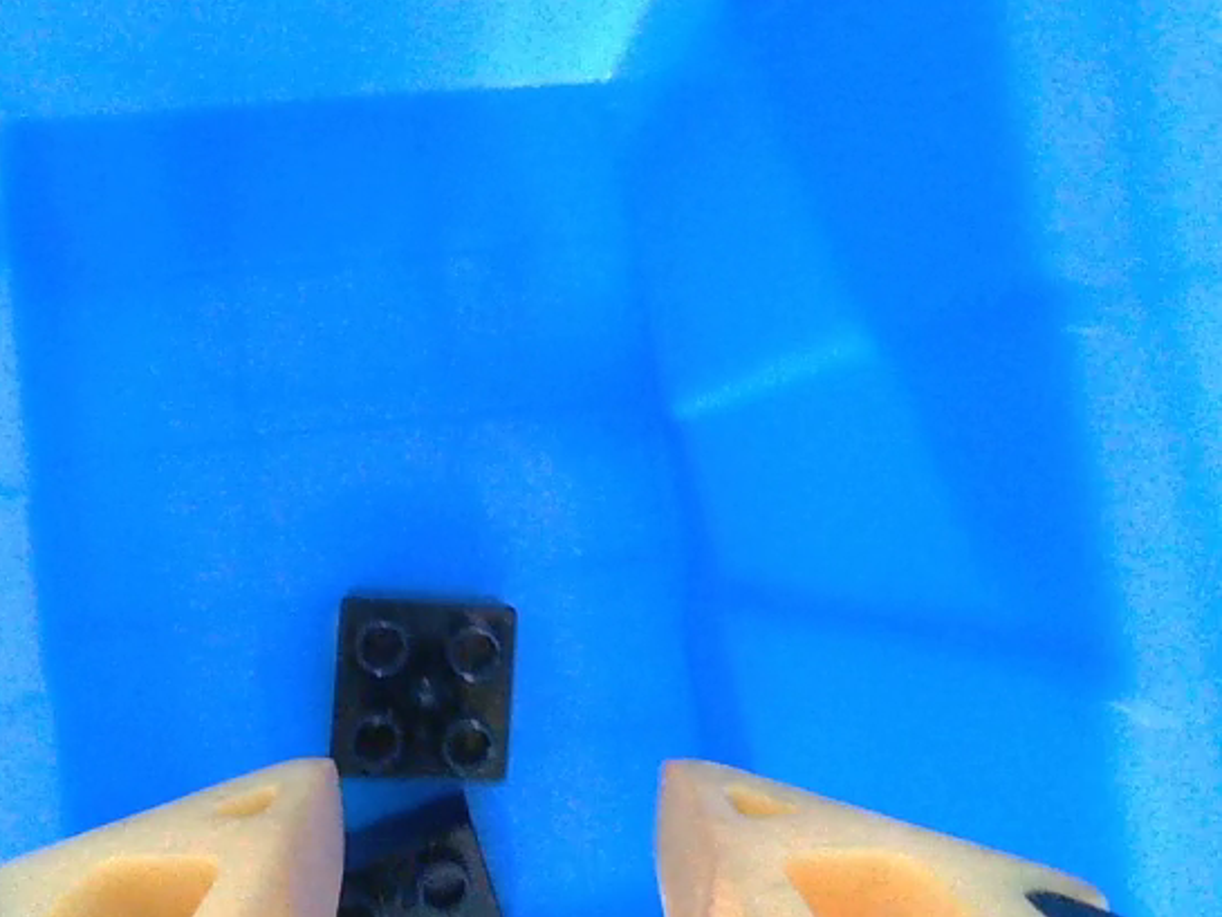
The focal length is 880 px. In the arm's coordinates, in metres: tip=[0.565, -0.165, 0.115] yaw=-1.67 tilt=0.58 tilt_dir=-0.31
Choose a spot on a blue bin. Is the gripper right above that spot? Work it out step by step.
Blue bin: pixel (521, 348)
Where the gripper would land: (444, 712)
Gap right in the image: about 0.017 m
Gap up in the image: about 0.071 m
Image right, in the arm's axes = (cos(yaw), sin(yaw)) = (cos(-1.67), sin(-1.67)) = (-0.099, -0.995)
Image up, in the arm's axes = (-sin(yaw), cos(yaw)) = (0.995, -0.099)
Move = gap right * image right + gap up * image up = 0.017 * (-0.099, -0.995) + 0.071 * (0.995, -0.099) = (0.069, -0.024) m
Goal = tip + move = (0.565, -0.165) + (0.069, -0.024) = (0.634, -0.189) m
Distance to move = sqrt(0.069^2 + (-0.024)^2) = 0.073 m
Lined up (within 0.02 m)? 0.073 >= 0.02, so no
